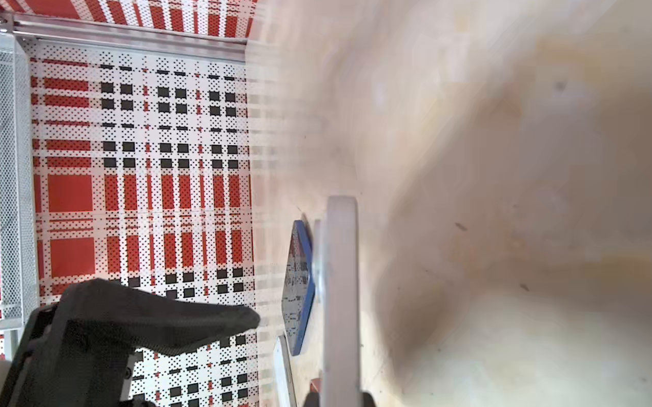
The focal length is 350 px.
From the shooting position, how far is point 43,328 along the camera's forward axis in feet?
0.525

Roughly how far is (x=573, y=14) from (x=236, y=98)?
0.760 m

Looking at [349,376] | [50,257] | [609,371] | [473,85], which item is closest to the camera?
[349,376]

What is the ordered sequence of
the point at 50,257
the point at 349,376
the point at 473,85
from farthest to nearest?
the point at 50,257 → the point at 473,85 → the point at 349,376

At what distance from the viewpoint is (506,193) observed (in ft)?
0.387

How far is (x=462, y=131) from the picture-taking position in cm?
13.8

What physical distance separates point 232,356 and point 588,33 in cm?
79.5

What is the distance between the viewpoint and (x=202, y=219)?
2.446ft

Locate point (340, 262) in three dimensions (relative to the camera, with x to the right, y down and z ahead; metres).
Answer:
(0.003, 0.012, 0.076)

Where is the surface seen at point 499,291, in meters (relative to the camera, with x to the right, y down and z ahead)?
(0.062, 0.030, 0.121)

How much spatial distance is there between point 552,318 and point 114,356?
0.642 ft

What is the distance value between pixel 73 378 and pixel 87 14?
2.354ft

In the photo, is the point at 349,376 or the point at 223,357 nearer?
the point at 349,376

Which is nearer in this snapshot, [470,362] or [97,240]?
[470,362]

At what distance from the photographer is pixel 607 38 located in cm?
8.9

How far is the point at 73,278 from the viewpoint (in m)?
0.659

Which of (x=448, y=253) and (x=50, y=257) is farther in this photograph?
(x=50, y=257)

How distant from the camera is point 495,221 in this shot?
4.81 inches

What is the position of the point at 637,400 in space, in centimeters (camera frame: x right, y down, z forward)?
(7.6, 4.5, 8.2)

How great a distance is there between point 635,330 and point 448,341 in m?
0.073

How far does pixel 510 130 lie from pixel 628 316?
0.198 feet

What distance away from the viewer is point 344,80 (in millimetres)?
247

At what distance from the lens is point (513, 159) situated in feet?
0.378
